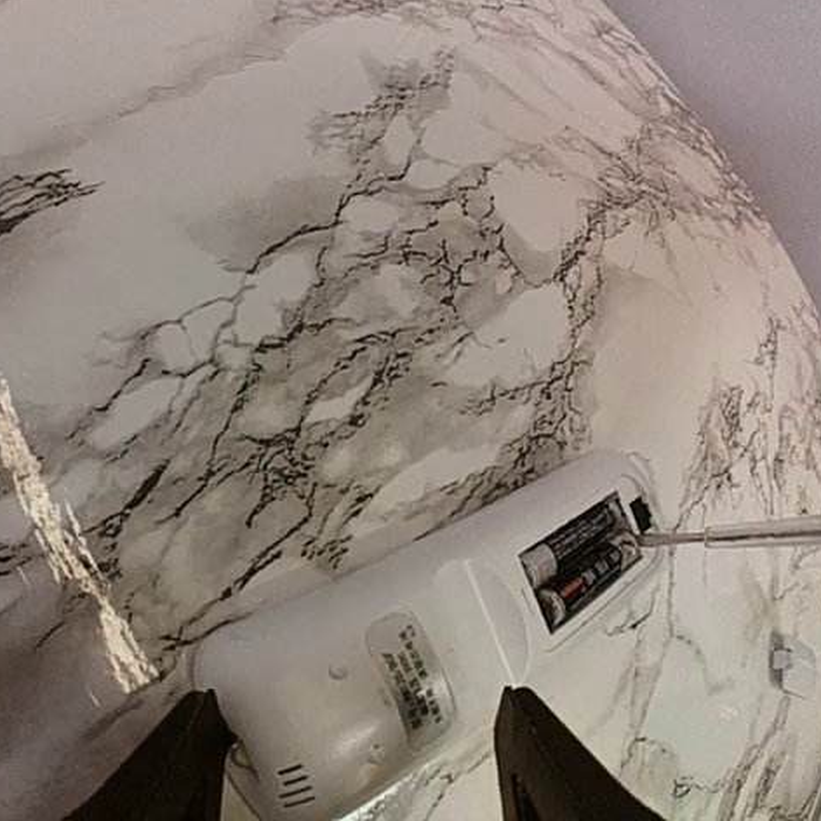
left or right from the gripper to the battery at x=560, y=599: Right
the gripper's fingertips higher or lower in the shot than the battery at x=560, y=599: Lower
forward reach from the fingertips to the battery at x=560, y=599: 3.8 centimetres
